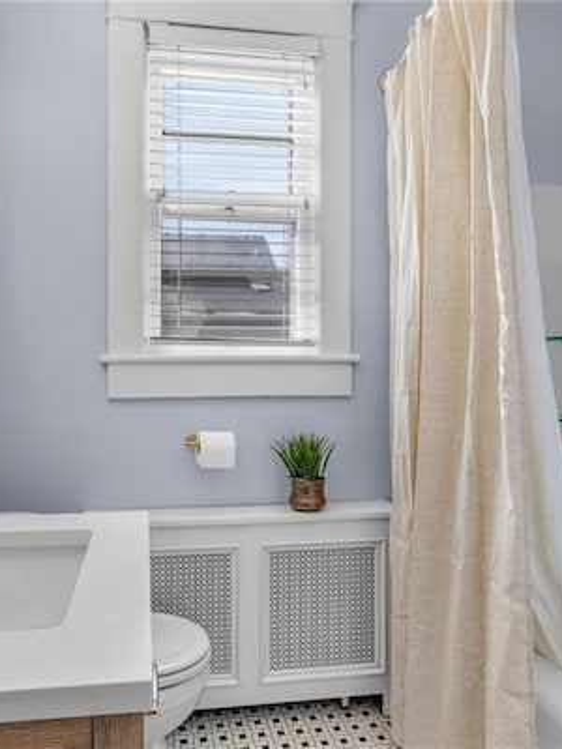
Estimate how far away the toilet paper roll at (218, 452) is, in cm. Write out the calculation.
Endpoints: (195, 451), (236, 451)
Actual size ~ 12.7 cm
Size in pixels = 236 - 195 = 41 px
Focal length ~ 580 px
Distance from the camera = focal length * actual size / size in pixels = 580 * 12.7 / 41 = 179.7 cm
